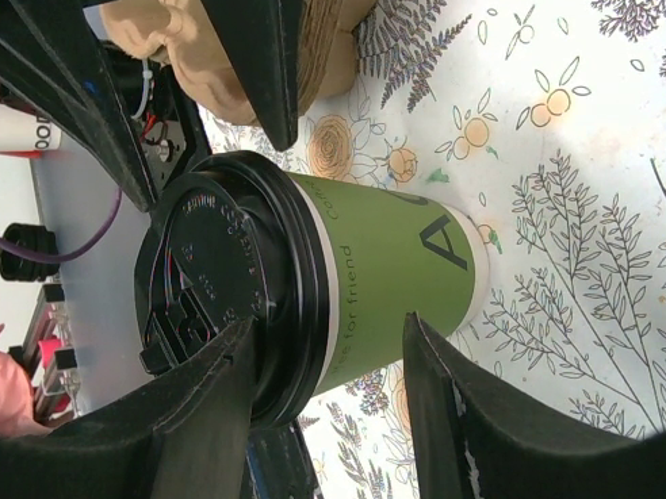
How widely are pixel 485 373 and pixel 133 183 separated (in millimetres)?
134

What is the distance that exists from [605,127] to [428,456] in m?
0.138

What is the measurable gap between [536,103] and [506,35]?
0.032 metres

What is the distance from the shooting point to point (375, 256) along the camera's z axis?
16.6 cm

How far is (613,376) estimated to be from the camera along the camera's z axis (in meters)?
0.185

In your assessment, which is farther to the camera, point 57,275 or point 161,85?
point 57,275

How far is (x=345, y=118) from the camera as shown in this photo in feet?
0.952

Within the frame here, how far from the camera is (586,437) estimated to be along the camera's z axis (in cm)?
6.8

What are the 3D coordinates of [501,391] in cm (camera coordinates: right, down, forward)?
(2.9, 2.5, 9.2)

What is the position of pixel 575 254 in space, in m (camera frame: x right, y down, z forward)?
(0.090, 0.002, 0.195)

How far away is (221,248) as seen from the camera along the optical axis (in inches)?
6.16

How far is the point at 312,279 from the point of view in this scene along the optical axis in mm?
143

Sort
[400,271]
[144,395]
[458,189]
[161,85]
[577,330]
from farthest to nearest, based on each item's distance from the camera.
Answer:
[161,85] → [458,189] → [577,330] → [400,271] → [144,395]

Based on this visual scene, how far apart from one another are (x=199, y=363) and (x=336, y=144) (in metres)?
0.210

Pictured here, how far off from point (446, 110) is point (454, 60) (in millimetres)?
21

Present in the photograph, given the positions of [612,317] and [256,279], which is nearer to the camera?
[256,279]

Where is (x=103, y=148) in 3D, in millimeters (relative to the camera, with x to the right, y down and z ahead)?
(-78, -34, 181)

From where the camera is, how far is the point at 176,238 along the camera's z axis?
17.6 centimetres

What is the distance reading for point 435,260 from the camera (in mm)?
190

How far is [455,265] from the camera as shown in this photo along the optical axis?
200 mm

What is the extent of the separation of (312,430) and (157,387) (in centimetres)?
24.6

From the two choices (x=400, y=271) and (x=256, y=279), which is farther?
(x=400, y=271)

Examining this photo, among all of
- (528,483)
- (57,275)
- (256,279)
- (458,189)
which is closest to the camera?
(528,483)
